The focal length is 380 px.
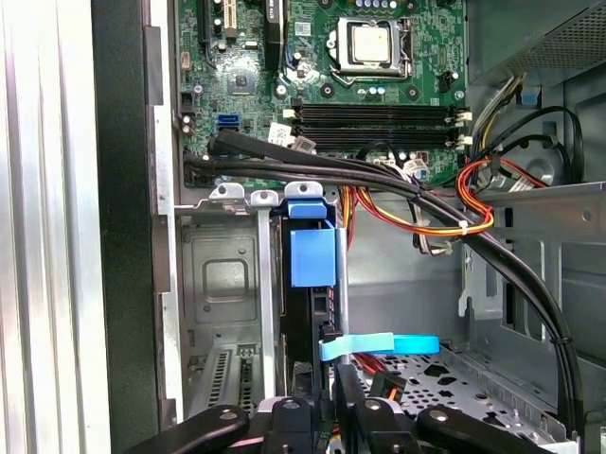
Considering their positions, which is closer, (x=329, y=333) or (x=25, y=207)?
(x=329, y=333)

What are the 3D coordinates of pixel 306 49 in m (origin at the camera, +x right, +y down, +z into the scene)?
(0.002, -0.154, 0.314)

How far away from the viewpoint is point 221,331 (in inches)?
12.59

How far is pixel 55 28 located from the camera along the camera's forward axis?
11.82 inches

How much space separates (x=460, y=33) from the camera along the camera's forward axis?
0.333 meters

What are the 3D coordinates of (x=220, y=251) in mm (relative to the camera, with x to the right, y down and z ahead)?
(-71, 17, 320)

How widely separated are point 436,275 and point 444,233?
11.9 cm

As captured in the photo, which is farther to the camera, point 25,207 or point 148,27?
point 25,207

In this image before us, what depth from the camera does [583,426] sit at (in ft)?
0.603

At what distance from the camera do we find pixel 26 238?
303 mm

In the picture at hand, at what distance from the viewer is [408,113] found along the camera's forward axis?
1.057 ft

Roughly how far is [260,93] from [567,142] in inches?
11.42

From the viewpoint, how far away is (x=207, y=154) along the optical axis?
301 millimetres

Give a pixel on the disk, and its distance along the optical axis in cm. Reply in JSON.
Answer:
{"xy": [311, 256], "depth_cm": 17.2}

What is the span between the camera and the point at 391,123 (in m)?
0.321

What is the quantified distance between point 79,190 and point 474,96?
359mm

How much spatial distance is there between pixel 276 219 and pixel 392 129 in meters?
0.181

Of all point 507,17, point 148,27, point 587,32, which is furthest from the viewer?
point 507,17
